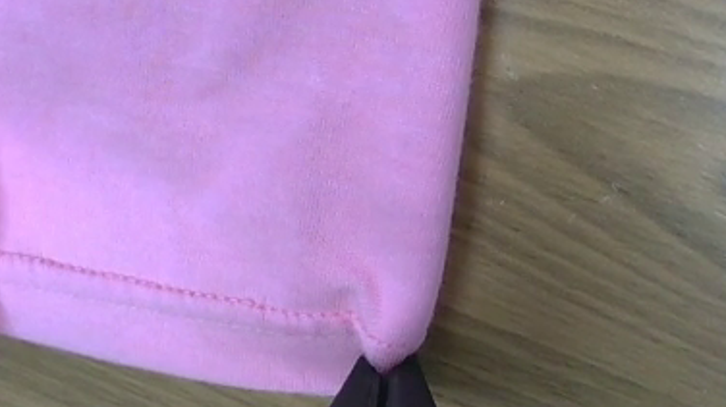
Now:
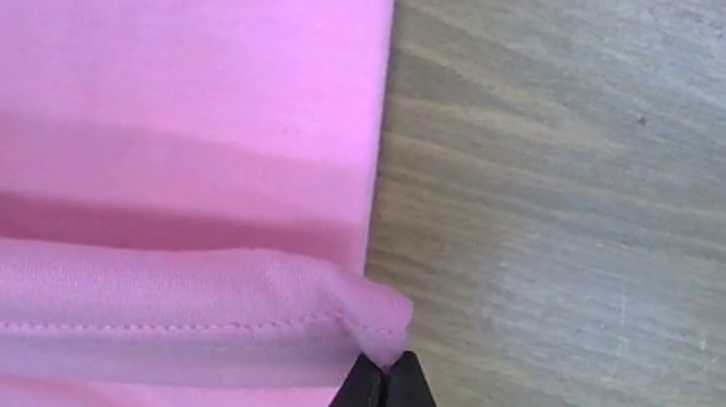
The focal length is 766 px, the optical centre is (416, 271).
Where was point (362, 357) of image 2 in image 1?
on the gripper
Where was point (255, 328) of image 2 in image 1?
moved
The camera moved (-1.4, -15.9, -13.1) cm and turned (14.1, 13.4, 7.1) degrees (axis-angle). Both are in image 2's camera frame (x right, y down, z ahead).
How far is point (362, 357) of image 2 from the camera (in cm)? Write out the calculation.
Same point in image 1: it moves with the camera, so can't triangulate
Depth by eye ~ 14.3 cm
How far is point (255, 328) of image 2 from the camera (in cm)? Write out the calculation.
Same point in image 1: it moved, so can't triangulate
Depth by eye ~ 14.9 cm
